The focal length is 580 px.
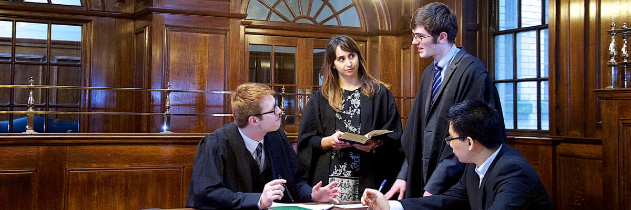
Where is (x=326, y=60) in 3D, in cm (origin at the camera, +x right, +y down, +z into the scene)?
(6, -23, 295)

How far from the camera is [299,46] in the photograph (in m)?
6.93

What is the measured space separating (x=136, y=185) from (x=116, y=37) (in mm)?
2804

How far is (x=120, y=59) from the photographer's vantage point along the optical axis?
21.2 feet

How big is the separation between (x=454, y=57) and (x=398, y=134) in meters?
0.59

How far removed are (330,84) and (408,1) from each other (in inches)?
166

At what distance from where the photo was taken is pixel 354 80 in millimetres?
2928

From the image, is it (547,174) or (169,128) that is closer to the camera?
(547,174)

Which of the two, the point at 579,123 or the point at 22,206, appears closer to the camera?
the point at 22,206

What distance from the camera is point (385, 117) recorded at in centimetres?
286

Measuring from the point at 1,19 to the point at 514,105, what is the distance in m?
5.38

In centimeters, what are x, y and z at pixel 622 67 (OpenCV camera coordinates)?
(249, -31, 471)

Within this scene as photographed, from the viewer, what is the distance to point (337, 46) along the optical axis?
2891 mm

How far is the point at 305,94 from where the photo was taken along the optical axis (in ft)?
16.5

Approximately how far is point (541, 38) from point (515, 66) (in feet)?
1.32

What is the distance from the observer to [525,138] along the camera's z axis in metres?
4.88

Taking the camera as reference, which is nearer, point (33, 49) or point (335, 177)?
point (335, 177)

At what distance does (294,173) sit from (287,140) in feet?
0.51

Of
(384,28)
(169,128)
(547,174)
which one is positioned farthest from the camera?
(384,28)

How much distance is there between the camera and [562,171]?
17.0 ft

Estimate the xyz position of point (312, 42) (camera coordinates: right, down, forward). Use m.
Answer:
(-0.04, -0.75, 6.98)

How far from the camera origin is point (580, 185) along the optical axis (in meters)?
5.01

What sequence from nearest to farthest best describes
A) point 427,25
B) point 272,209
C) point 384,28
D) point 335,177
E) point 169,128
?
1. point 272,209
2. point 427,25
3. point 335,177
4. point 169,128
5. point 384,28
